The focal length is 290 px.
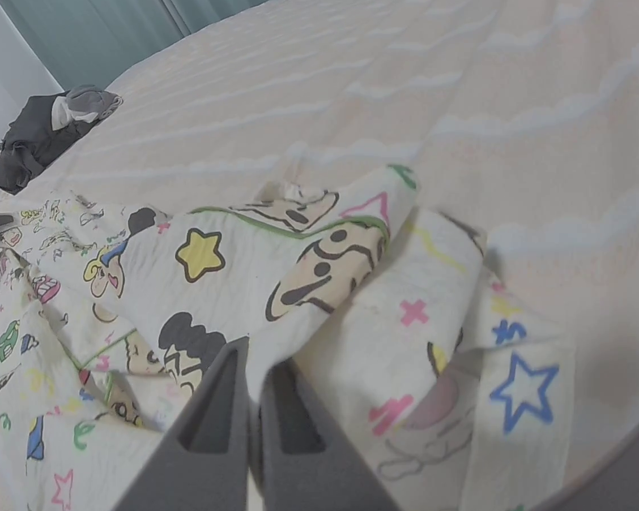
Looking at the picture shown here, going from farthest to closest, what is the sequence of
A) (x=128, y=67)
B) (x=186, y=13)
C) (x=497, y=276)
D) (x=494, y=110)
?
(x=128, y=67), (x=186, y=13), (x=494, y=110), (x=497, y=276)

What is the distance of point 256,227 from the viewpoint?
108 mm

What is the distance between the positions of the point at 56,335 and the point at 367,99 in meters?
0.32

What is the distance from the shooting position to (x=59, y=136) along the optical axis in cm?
54.9

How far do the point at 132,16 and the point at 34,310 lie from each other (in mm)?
1924

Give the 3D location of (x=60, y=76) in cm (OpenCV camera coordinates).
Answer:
(-210.4, -141.9, 149.0)

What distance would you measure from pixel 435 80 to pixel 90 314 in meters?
0.33

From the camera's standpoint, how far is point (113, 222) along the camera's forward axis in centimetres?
22.3

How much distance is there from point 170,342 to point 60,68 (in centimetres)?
280.3

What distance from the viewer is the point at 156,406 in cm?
13.6

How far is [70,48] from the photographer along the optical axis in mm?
1261

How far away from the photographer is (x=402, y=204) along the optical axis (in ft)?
0.34

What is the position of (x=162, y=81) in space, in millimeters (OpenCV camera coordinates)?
(-384, -432, 577)

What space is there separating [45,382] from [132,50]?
2.10m

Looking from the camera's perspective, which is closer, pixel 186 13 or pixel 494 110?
pixel 494 110

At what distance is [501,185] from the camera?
0.473ft

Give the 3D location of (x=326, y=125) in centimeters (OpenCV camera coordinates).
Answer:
(0.9, -10.2, 22.1)

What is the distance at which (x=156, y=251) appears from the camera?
114 millimetres

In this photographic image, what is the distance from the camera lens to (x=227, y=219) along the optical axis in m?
0.11

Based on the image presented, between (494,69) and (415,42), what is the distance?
12.0 centimetres

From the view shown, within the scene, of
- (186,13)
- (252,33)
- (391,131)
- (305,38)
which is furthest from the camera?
(186,13)

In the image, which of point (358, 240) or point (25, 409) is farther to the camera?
point (25, 409)

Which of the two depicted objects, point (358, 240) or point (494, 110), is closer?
point (358, 240)
